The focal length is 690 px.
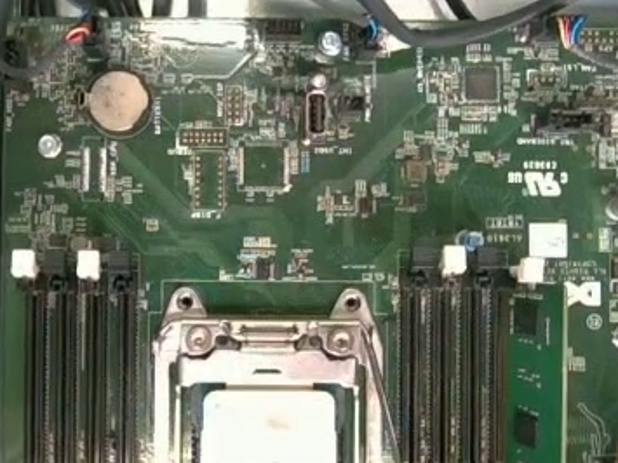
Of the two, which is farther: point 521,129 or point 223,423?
point 521,129

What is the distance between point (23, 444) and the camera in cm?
21.8

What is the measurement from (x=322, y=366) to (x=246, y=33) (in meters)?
0.114

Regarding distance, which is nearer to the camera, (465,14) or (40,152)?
(40,152)

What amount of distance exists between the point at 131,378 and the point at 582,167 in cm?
16.8

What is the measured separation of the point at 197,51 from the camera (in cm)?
23.3

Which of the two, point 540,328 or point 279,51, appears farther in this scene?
point 279,51

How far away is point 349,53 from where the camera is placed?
0.238 metres

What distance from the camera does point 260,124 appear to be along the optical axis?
0.234 meters

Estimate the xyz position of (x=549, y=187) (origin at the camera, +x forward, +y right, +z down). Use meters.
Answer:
(0.243, 0.081, -0.015)

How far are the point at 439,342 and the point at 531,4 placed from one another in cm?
11.6

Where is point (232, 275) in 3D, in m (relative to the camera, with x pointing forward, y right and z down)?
(0.230, -0.026, 0.015)

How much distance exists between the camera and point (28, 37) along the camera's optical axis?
0.745ft

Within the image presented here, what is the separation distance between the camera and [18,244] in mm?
224

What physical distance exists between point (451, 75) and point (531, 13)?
31 mm

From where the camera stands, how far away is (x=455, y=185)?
9.44 inches

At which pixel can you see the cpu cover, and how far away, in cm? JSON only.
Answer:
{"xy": [261, 340], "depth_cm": 22.5}

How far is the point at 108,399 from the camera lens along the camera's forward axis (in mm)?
223
